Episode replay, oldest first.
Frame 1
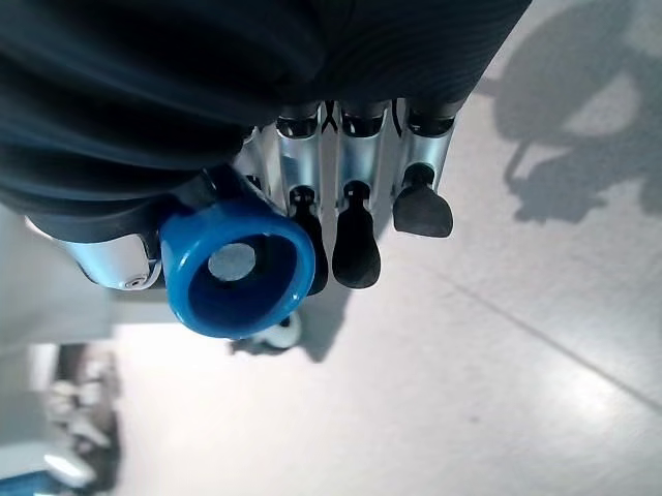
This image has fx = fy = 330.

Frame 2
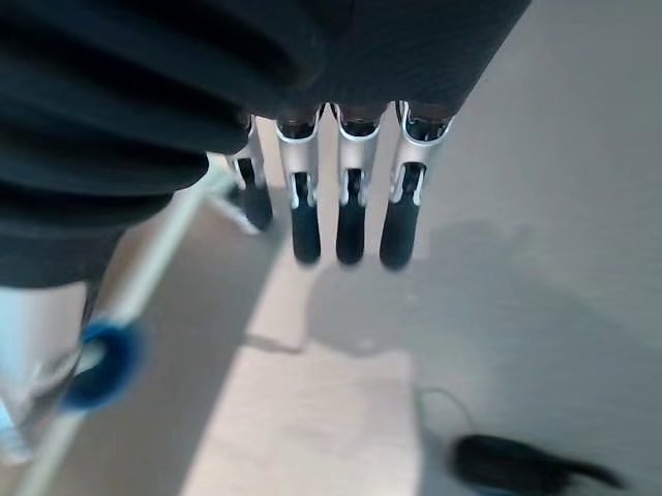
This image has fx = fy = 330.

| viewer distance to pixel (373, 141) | 127 mm |
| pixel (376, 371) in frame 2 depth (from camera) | 542 mm |
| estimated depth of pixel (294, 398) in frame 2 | 562 mm |
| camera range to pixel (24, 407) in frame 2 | 205 mm |
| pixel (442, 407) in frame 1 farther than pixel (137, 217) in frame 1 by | 382 mm |
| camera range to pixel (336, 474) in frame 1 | 577 mm |
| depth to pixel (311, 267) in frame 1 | 100 mm |
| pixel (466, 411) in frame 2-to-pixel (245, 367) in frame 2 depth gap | 130 mm |
